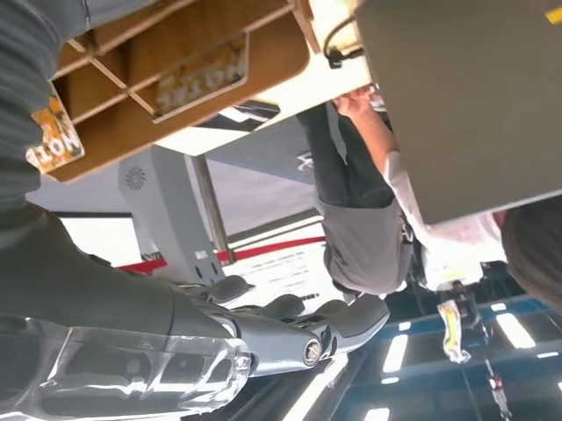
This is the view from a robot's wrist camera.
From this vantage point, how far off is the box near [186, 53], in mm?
193 millimeters
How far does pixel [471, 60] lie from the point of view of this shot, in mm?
302 millimeters
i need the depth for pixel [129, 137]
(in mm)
234 millimeters
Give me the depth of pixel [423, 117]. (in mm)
303 millimeters
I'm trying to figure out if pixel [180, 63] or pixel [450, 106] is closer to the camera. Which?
pixel [180, 63]
